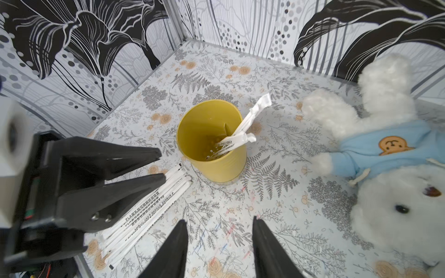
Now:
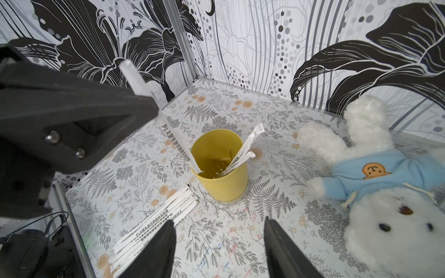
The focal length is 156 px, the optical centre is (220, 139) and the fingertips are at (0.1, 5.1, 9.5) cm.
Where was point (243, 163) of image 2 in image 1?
[241, 146]
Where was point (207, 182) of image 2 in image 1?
[201, 165]
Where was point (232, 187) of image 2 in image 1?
[229, 168]
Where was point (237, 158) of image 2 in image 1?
[235, 136]
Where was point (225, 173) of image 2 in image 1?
[220, 153]
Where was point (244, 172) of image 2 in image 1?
[243, 151]
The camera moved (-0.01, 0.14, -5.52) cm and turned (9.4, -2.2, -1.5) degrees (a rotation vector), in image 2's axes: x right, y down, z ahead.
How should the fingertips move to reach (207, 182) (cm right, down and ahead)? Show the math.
In image 1: (201, 165)
Lens distortion: small, but non-square pixels can throw off triangulation
Estimated depth ≈ 28.9 cm
Right of the camera ≈ -2.3 cm
Down from the camera ≈ 7.6 cm
Offset = (right, down, depth) − fingertips = (-2.3, 7.6, 28.9) − (0.1, 5.1, 9.5) = (-2.4, 2.5, 19.4) cm
If I closed now, would that point be between the fingertips? no
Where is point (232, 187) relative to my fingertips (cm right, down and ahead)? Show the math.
In image 1: (229, 168)
Lens distortion: small
Without the rotation = (229, 168) rotated by (-9.4, 2.2, 1.5) degrees = (234, 196)
Parallax in y = 196 − 187 = 9 px, too small to triangulate
Estimated depth ≈ 31.1 cm
Right of the camera ≈ 2.4 cm
Down from the camera ≈ 9.0 cm
Offset = (right, down, depth) − fingertips = (2.4, 9.0, 31.1) − (0.1, 5.1, 9.5) = (2.3, 3.9, 21.6) cm
If I closed now, would that point be between the fingertips? no
